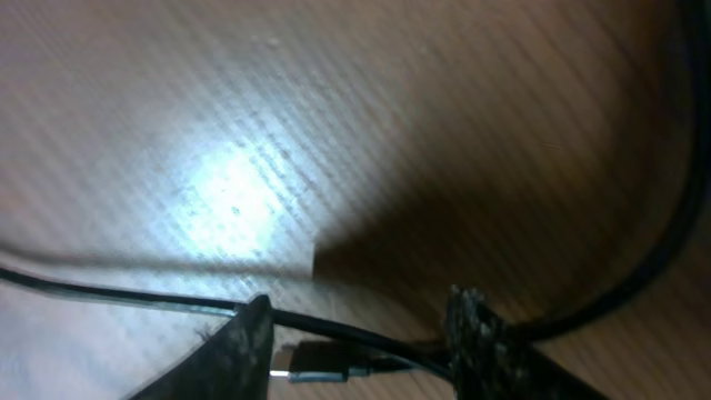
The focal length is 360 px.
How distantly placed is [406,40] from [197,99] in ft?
0.20

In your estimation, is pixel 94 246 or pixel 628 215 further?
pixel 94 246

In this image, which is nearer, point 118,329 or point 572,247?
point 572,247

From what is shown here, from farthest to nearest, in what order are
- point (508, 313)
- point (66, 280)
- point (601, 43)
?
point (66, 280) → point (508, 313) → point (601, 43)

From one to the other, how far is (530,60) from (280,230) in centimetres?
8.2

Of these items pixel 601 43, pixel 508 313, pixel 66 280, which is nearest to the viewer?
pixel 601 43

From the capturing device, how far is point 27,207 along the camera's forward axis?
122mm

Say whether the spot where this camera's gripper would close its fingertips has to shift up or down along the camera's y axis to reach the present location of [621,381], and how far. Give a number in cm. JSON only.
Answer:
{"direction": "down", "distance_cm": 2.0}

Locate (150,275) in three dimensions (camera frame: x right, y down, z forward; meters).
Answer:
(-0.068, 0.026, 0.122)

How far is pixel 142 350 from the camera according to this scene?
13.2cm

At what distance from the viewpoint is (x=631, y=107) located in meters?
0.09

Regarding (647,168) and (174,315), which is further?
(174,315)

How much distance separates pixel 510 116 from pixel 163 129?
9.7 centimetres

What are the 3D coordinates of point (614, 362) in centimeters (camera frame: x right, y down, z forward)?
(7.8, 4.9, 10.6)

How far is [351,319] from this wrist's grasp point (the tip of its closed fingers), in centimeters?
2.0

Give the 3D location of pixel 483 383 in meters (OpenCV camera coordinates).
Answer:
(0.022, 0.030, 0.059)

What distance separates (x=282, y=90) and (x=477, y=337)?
7.7 centimetres

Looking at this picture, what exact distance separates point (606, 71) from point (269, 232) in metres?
0.10

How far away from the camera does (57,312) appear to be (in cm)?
13.3

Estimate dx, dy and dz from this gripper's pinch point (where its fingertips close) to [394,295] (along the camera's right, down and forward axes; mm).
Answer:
(13, -5, 15)

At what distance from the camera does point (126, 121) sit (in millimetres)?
108

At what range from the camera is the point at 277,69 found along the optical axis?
0.317 ft

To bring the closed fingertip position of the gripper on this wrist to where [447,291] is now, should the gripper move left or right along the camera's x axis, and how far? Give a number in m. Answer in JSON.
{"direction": "right", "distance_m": 0.028}

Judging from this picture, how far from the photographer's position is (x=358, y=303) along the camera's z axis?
0.371 feet

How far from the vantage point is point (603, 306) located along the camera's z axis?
0.10m

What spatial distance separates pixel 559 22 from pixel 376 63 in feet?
0.14

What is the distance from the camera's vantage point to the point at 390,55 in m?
0.09
